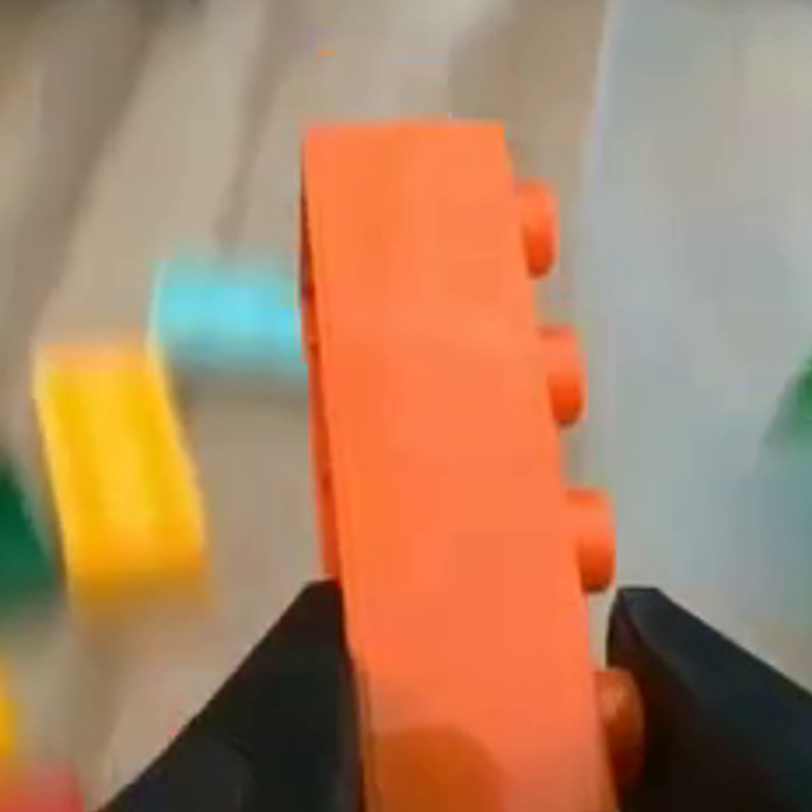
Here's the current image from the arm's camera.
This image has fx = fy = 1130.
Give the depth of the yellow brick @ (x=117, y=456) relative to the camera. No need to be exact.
roughly 26 cm

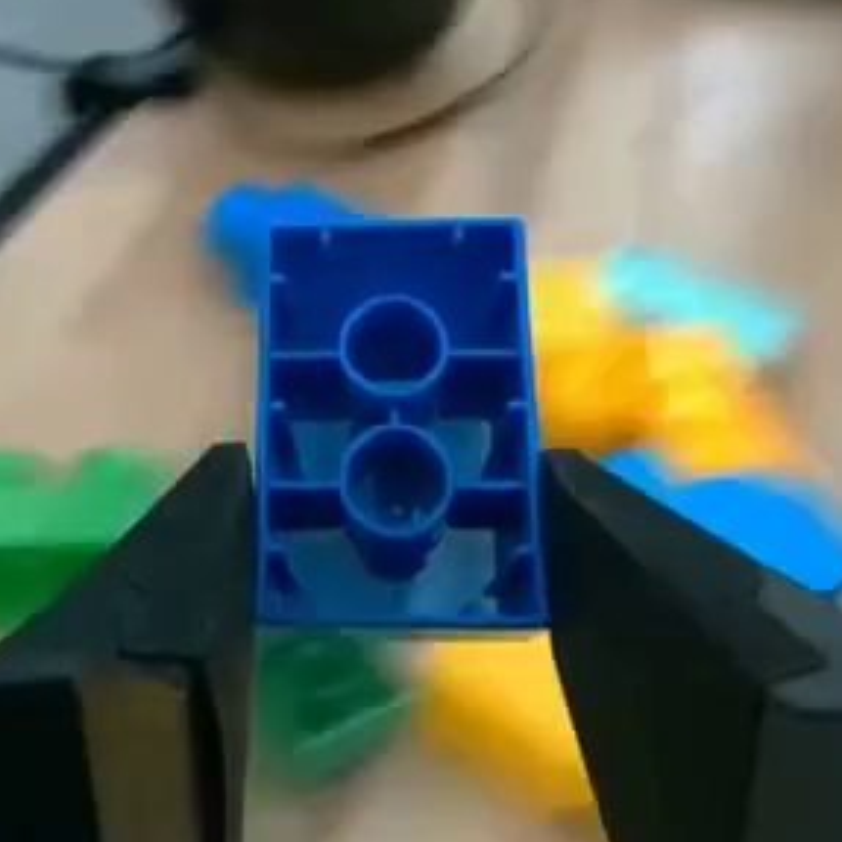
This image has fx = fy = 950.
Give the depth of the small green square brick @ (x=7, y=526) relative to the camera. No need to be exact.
roughly 22 cm

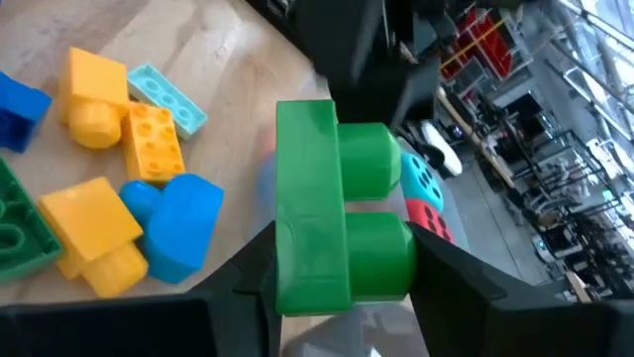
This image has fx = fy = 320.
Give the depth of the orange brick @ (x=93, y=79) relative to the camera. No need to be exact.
roughly 19 cm

